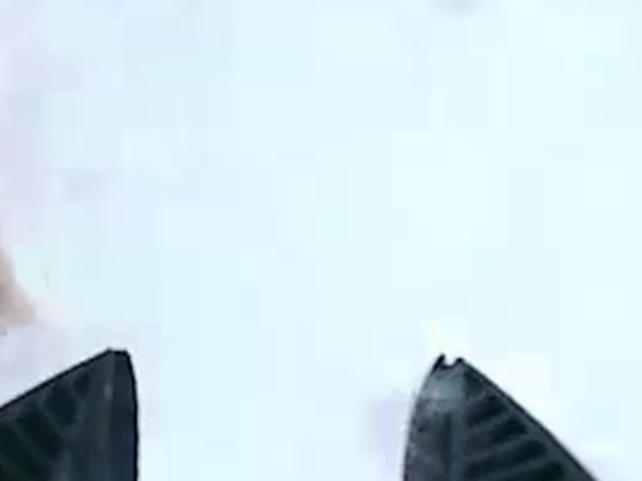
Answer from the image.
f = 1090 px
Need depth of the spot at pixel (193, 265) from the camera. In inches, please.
It's 12.4 inches away.

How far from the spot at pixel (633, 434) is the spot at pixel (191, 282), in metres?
Close to 0.197 metres.

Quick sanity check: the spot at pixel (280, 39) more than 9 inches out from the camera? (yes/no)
Yes.

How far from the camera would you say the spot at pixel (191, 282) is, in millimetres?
Maybe 317 millimetres.

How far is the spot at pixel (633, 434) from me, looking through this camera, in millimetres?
It's 430 millimetres away.

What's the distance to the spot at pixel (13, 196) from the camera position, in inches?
The camera is 11.1 inches from the spot at pixel (13, 196).

